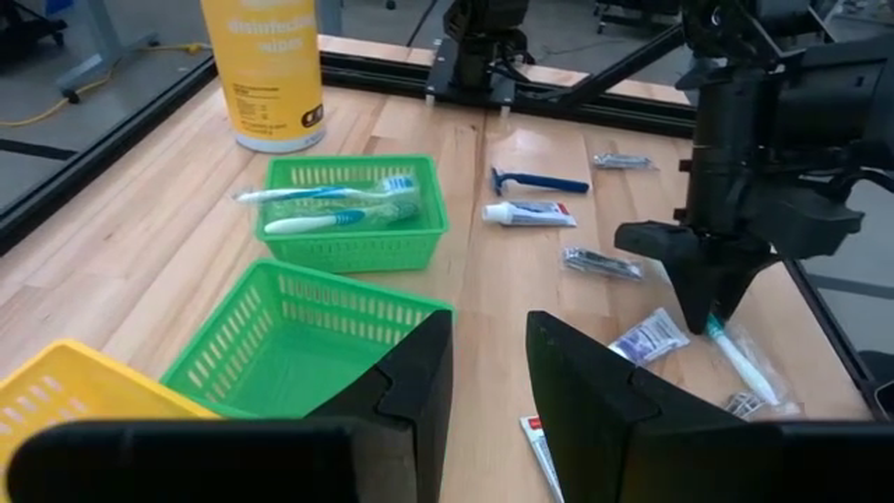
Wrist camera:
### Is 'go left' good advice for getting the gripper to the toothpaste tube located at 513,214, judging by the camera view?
No

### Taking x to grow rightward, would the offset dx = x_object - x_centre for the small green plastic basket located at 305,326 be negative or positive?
Negative

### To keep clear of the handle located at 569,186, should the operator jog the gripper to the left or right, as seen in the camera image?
Left

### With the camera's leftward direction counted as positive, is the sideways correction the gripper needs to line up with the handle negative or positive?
Negative

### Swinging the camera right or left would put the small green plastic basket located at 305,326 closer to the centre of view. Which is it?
Left

